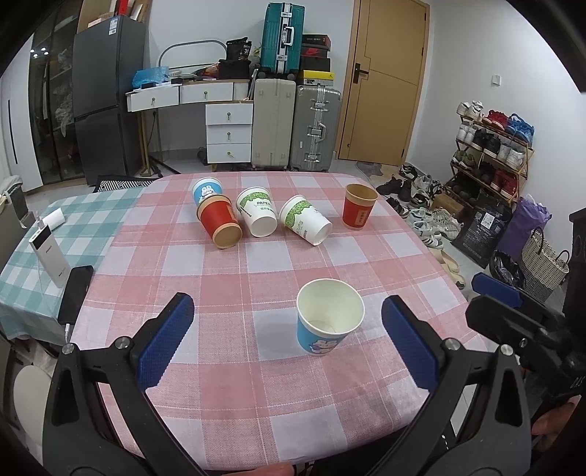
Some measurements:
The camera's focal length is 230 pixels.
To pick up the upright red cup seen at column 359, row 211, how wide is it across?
6.3 cm
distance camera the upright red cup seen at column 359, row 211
45.0 cm
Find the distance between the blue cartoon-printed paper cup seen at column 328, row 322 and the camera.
29.0 cm
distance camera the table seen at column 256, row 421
17.8 cm
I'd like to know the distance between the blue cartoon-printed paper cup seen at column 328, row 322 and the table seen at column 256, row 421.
16.4 cm
